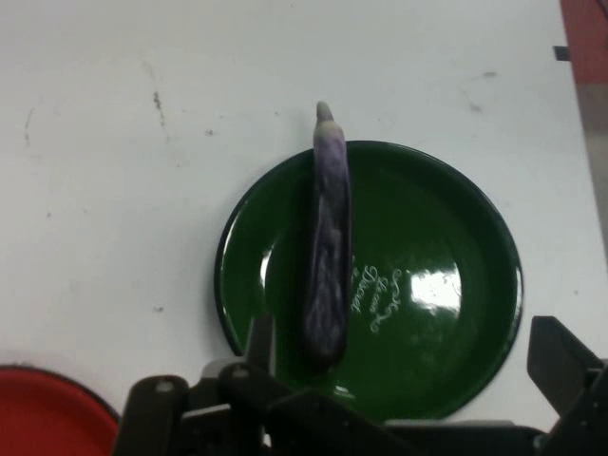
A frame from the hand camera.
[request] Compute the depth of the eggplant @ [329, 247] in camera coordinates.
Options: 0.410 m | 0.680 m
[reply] 0.410 m
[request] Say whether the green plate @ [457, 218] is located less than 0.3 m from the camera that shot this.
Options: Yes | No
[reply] No
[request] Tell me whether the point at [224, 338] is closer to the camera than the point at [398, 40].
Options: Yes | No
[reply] Yes
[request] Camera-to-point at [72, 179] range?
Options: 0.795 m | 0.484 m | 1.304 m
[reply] 0.484 m
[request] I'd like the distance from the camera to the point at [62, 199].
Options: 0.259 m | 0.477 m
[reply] 0.477 m
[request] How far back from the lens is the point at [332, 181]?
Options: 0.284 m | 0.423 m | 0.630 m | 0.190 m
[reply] 0.423 m
